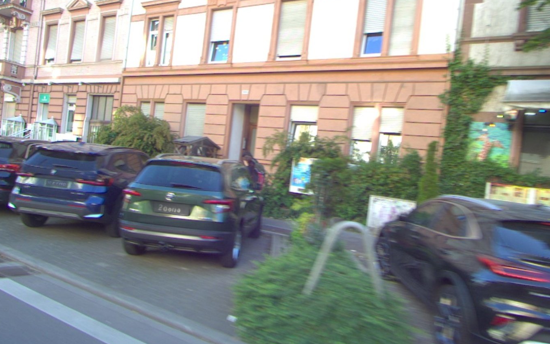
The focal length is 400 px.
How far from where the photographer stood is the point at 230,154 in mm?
15644

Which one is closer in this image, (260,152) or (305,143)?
(305,143)

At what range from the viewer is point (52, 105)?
2132 centimetres

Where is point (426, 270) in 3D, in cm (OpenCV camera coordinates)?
(243, 152, 640)

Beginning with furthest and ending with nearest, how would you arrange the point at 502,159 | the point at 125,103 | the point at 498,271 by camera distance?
the point at 125,103 → the point at 502,159 → the point at 498,271

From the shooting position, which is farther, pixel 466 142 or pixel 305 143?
pixel 305 143

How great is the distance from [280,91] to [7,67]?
1700 cm

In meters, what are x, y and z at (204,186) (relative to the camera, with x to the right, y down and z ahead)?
(-0.98, 0.20, 5.59)

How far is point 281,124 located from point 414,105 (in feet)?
14.6

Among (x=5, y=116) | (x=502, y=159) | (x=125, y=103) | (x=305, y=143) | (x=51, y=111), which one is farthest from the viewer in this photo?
(x=5, y=116)

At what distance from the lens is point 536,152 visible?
1023 cm

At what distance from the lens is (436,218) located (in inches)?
194

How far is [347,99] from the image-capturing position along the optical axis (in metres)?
12.7

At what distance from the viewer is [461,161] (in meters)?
10.8

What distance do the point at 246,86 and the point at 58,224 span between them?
851 centimetres

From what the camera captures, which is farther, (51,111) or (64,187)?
(51,111)

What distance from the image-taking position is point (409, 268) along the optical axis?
22.2 ft

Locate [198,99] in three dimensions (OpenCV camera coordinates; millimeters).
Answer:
(-3014, -2746, 15988)

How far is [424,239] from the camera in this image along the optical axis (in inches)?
190

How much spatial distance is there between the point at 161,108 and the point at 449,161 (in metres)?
11.8

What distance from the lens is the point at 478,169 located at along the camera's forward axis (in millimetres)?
10552

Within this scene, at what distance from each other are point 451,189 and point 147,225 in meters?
8.37

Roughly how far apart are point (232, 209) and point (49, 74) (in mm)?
20364
